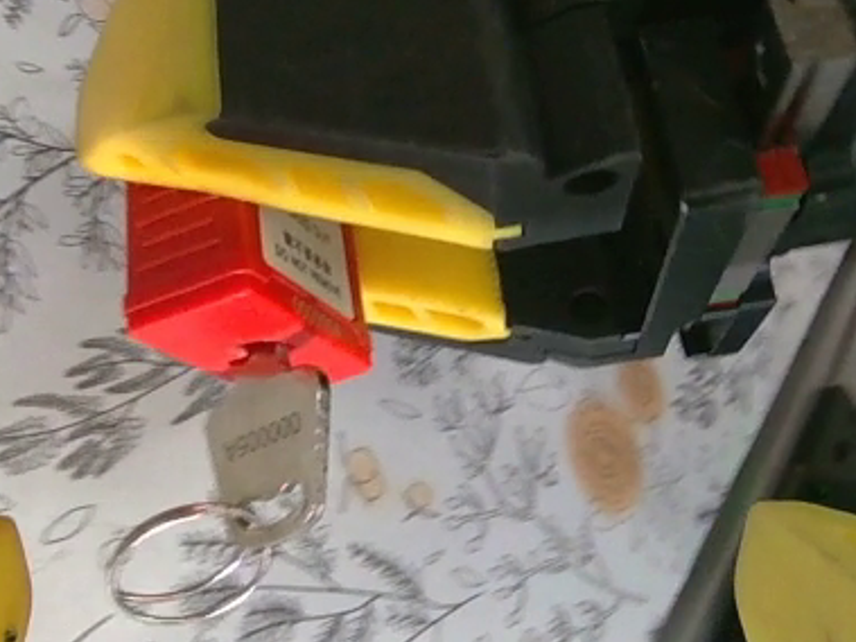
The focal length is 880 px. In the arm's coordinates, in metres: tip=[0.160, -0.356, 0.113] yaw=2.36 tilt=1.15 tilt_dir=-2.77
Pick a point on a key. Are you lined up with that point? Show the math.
Key: at (265, 432)
Where the gripper would land, going straight down: (18, 633)
Error right in the picture ≈ 0.001 m
Error up in the picture ≈ 0.020 m
Picture right, in the arm's axes = (cos(yaw), sin(yaw)) = (cos(2.36), sin(2.36)) = (-0.710, 0.704)
Picture up, in the arm's axes = (-sin(yaw), cos(yaw)) = (-0.704, -0.710)
Move = error right × picture right + error up × picture up = 0.001 × (-0.710, 0.704) + 0.020 × (-0.704, -0.710) = (-0.015, -0.013) m
Goal = tip + move = (0.160, -0.356) + (-0.015, -0.013) = (0.145, -0.369) m
Distance to move = √((-0.015)² + (-0.013)²) = 0.01985 m
Lined up (within 0.02 m)? 0.01985 < 0.02, so yes
